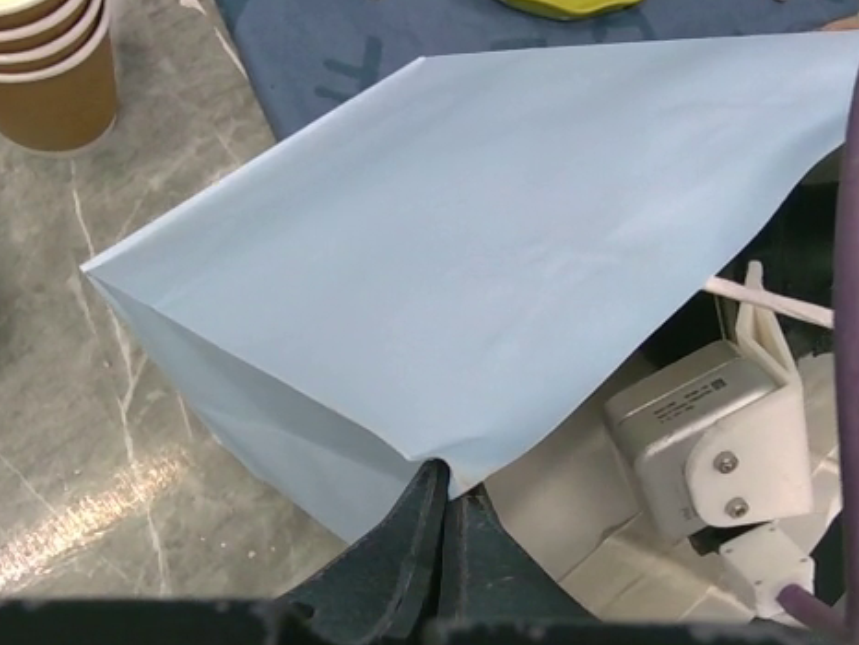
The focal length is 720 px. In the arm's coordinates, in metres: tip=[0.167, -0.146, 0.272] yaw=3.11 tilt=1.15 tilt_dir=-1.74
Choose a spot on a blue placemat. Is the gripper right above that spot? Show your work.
Blue placemat: pixel (314, 41)
Going straight down, the gripper lands at: (330, 538)
Gap right in the picture ≈ -0.031 m
Gap up in the picture ≈ 0.296 m
Picture right, in the arm's axes = (cos(yaw), sin(yaw)) = (cos(3.11), sin(3.11)) = (-1.000, 0.032)
Picture up, in the arm's axes = (-sin(yaw), cos(yaw)) = (-0.032, -1.000)
Move = gap right × picture right + gap up × picture up = -0.031 × (-1.000, 0.032) + 0.296 × (-0.032, -1.000) = (0.022, -0.297) m
New position = tip + move = (0.167, -0.146) + (0.022, -0.297) = (0.189, -0.443) m
Distance to move = √(0.022² + (-0.297)²) = 0.298 m
Lined up (within 0.02 m)? 0.298 ≥ 0.02, so no
